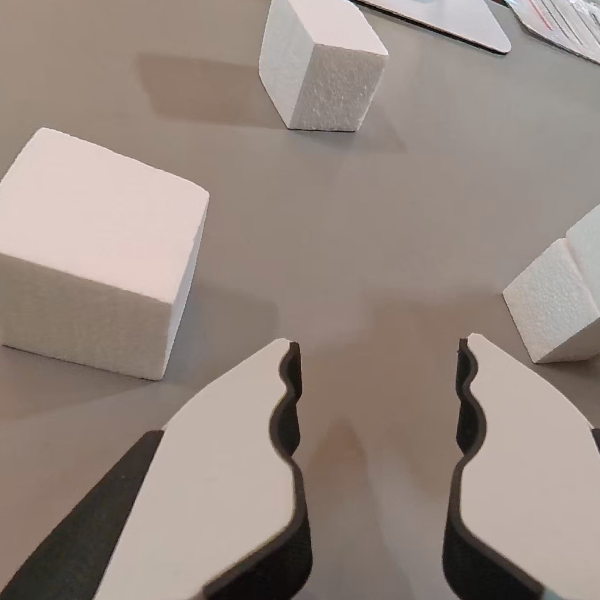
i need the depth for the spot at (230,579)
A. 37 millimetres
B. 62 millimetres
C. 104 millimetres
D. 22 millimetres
B

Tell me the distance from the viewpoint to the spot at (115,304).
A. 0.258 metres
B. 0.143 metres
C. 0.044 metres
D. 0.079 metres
B

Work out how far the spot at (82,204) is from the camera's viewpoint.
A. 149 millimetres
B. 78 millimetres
A

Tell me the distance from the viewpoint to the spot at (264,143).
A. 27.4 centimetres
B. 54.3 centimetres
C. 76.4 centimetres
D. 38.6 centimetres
A

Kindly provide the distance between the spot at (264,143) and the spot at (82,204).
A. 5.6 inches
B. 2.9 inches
A

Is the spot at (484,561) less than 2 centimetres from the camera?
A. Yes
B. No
B

